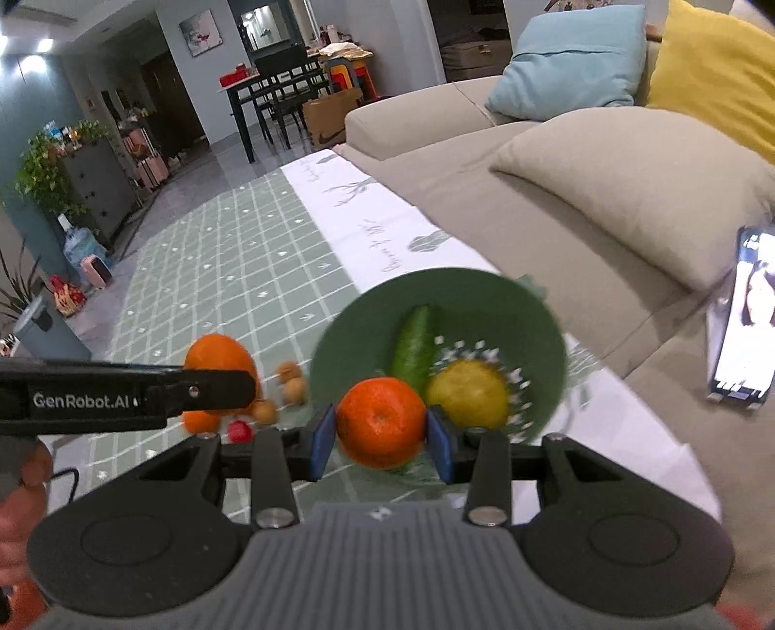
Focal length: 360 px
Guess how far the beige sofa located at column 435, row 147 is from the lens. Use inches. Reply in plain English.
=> The beige sofa located at column 435, row 147 sits about 29.9 in away.
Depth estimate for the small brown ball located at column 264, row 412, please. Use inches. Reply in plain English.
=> It's roughly 13.2 in from the lens.
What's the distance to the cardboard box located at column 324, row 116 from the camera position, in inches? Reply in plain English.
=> Its depth is about 87.9 in.
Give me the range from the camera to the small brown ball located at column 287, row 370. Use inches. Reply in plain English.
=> Around 14.4 in.
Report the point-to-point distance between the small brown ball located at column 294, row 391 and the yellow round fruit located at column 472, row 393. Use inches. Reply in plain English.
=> About 7.1 in, straight-line.
